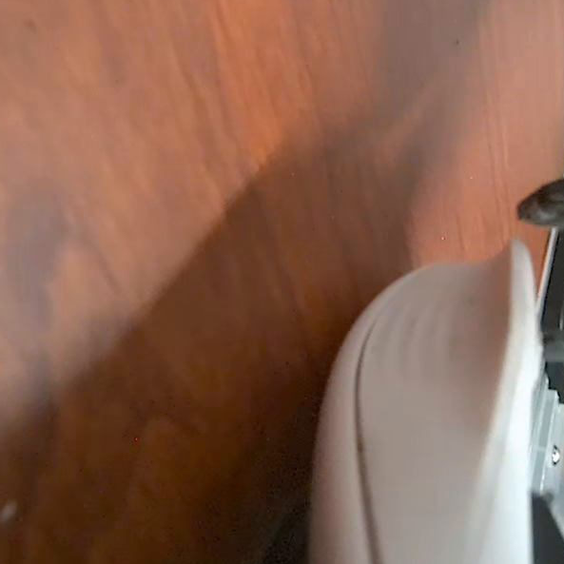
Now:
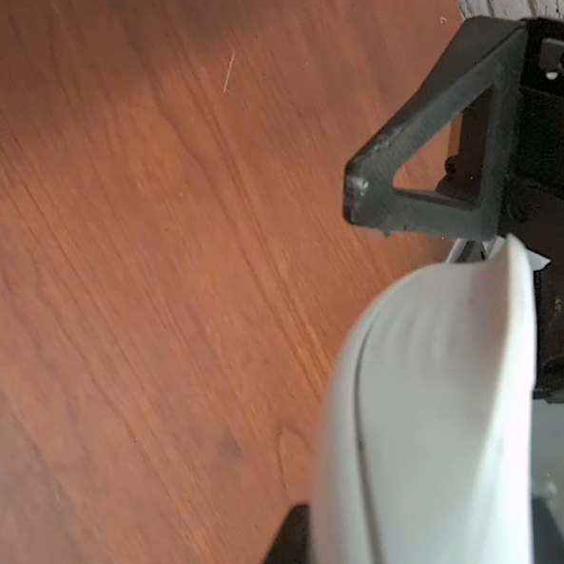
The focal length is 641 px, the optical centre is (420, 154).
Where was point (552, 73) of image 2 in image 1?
moved
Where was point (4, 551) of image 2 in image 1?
out of view
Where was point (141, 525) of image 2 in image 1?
hidden
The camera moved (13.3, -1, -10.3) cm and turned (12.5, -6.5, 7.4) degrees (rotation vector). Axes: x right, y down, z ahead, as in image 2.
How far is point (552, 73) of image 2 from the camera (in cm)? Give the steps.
In image 1: it moved, so can't triangulate
Estimated depth ~ 19.5 cm
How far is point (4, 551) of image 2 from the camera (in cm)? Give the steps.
In image 1: out of view, so can't triangulate
Estimated depth ~ 19.4 cm
